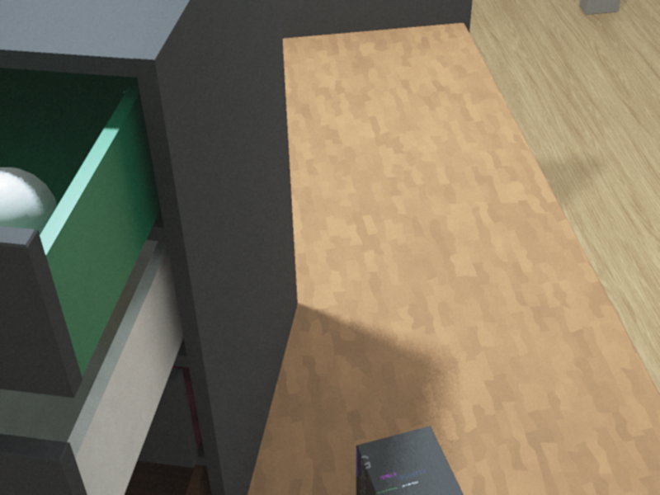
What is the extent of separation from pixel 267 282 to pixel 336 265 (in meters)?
0.234

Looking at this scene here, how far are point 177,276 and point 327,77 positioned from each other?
83.3 cm

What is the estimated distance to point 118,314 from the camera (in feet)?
2.178

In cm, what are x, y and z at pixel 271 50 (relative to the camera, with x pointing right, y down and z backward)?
(-4.8, -16.1, -75.9)

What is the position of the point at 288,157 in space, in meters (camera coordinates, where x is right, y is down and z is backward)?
(-0.040, -0.086, -0.879)

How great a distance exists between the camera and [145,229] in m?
0.549

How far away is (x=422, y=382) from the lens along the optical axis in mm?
930

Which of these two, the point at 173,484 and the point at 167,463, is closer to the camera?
the point at 167,463

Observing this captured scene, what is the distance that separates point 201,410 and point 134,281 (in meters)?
0.108

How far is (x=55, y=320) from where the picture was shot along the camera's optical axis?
430mm

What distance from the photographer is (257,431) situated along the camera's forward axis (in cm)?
85.6

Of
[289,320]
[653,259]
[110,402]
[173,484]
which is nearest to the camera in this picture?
[110,402]

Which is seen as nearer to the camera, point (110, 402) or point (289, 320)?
point (110, 402)

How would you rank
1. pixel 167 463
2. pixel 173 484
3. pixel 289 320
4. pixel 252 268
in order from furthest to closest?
pixel 289 320 > pixel 173 484 > pixel 252 268 > pixel 167 463

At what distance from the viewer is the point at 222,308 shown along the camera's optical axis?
26.61 inches

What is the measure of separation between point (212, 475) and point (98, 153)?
0.341 m

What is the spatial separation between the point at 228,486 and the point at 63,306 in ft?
1.172

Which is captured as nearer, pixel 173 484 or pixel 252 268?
pixel 252 268

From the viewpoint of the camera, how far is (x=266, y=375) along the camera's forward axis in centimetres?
87.0

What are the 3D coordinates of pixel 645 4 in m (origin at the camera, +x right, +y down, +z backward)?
(0.999, -0.769, -2.934)

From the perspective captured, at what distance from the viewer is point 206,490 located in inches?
29.92

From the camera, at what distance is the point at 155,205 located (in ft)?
1.848

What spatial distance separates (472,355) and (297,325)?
187 mm
